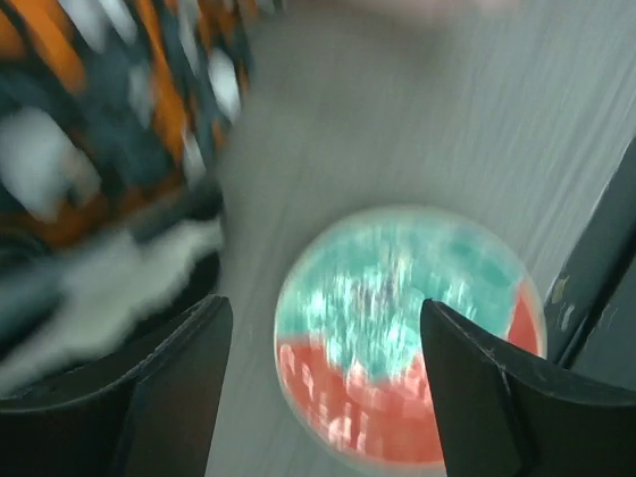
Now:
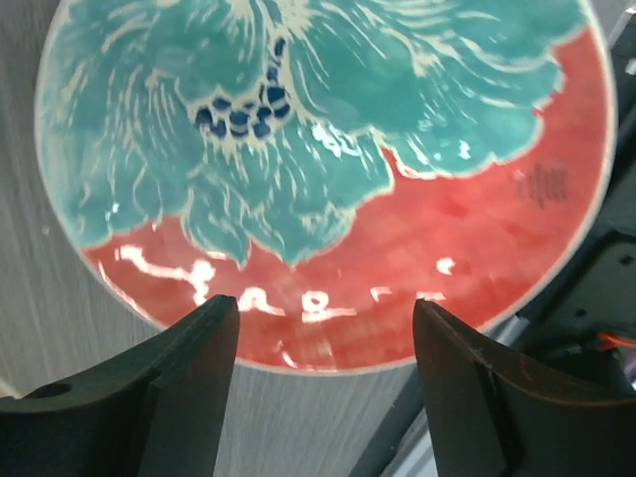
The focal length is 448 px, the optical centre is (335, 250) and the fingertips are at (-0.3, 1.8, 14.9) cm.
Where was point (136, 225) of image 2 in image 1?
[301, 334]
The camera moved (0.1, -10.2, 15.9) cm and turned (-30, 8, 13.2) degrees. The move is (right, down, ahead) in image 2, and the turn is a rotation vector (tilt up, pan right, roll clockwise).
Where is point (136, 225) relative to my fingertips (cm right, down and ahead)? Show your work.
Match in image 1: (301, 334)
Lens distortion: small
Without the rotation = (301, 334) rotated by (30, -8, -13.2) degrees = (227, 107)
Parallax in y = 107 - 225 = -118 px
Pixels from centre = 107 - 250 = -143 px
Depth = (focal length * move down - pixels from centre * move ahead) / parallax = (448 * (-10.2) - (-143) * 15.9) / (-118) = (-4569.6 - (-2273.7)) / (-118) = -2295.9 / (-118) = 19.5 cm
Right of the camera = (x - centre x) * depth / focal length = (136 - 335) * 19.5 / 448 = -8.7 cm
Down from the camera = (y - centre y) * depth / focal length = (225 - 250) * 19.5 / 448 = -1.1 cm
From the fingertips = (right, down, depth) - fingertips = (-8.7, -1.1, 19.5) - (-0.3, 1.8, 14.9) = (-8.4, -2.9, 4.6) cm
Between the fingers? no
